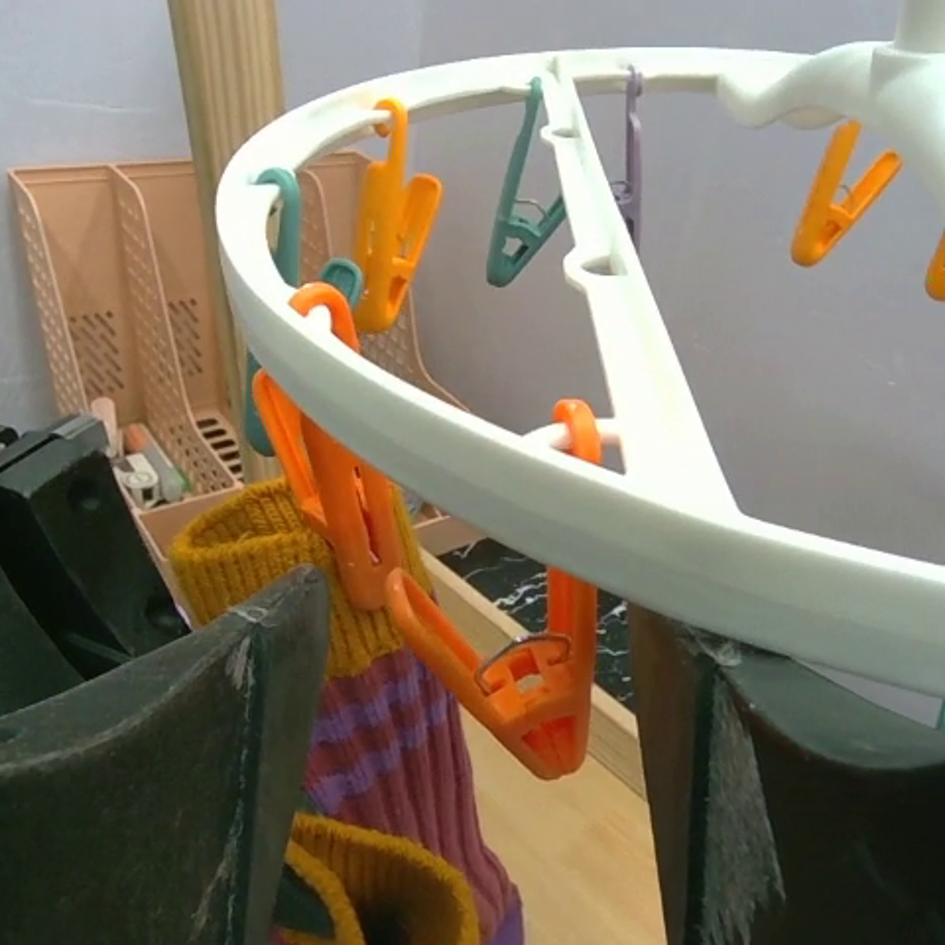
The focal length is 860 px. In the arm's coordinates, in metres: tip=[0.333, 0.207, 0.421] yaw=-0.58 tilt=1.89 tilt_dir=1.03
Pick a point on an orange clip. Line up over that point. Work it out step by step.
Orange clip: pixel (520, 690)
Spot straight below the gripper: (439, 857)
Error right in the image ~ 0.010 m
Error up in the image ~ -0.013 m (as if seen from straight overhead; perspective puts the point's pixel above the landing spot)
Image right, in the arm's axes = (cos(yaw), sin(yaw)) = (cos(-0.58), sin(-0.58)) = (0.836, -0.548)
Image up, in the arm's axes = (-sin(yaw), cos(yaw)) = (0.548, 0.836)
Move = error right * image right + error up * image up = 0.010 * (0.836, -0.548) + (-0.013) * (0.548, 0.836) = (0.001, -0.016) m
Target = tip + move = (0.333, 0.207) + (0.001, -0.016) = (0.334, 0.191) m
Length of the move = sqrt(0.001**2 + (-0.016)**2) = 0.016 m
Lined up already (within 0.02 m)? 0.016 < 0.02, so yes
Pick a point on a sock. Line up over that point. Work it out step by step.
Sock: pixel (386, 782)
Spot straight below the gripper: (439, 857)
Error right in the image ~ -0.014 m
Error up in the image ~ 0.028 m
Image right, in the arm's axes = (cos(yaw), sin(yaw)) = (cos(-0.58), sin(-0.58)) = (0.836, -0.548)
Image up, in the arm's axes = (-sin(yaw), cos(yaw)) = (0.548, 0.836)
Move = error right * image right + error up * image up = -0.014 * (0.836, -0.548) + 0.028 * (0.548, 0.836) = (0.004, 0.031) m
Target = tip + move = (0.333, 0.207) + (0.004, 0.031) = (0.337, 0.238) m
Length of the move = sqrt(0.004**2 + 0.031**2) = 0.031 m
Lined up already (within 0.02 m)? 0.031 >= 0.02, so no
